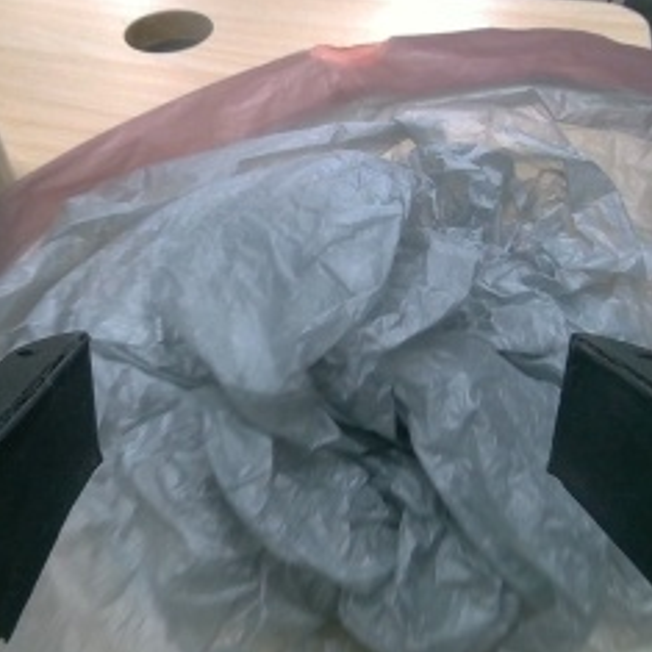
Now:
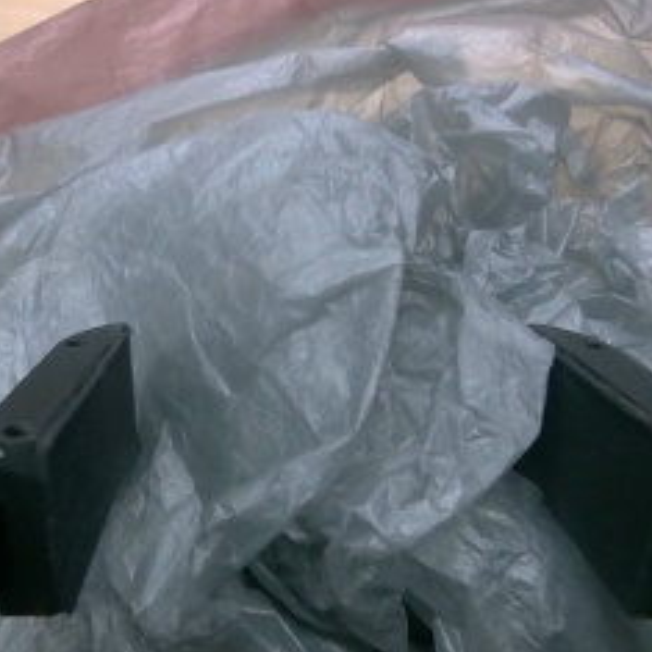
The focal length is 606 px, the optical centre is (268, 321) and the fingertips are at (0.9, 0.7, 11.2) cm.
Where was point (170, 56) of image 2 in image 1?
[250, 125]
